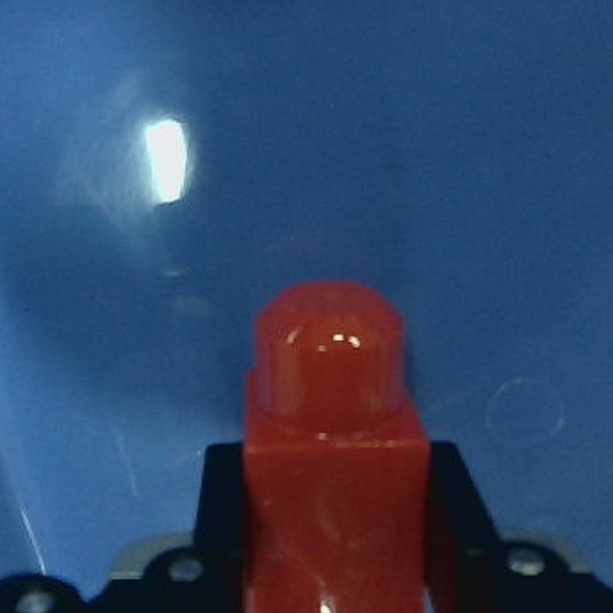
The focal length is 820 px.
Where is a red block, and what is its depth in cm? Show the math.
Location: (334, 451)
Edges: (243, 451), (430, 451)
Span in pixels = 430 - 243 = 187 px
Physical span: about 3.1 cm
Distance from the camera = focal length * physical span / span in pixels = 820 * 3.1 / 187 = 13.6 cm
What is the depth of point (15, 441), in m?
0.19
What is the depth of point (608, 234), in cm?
18.2
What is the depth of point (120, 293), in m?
0.18
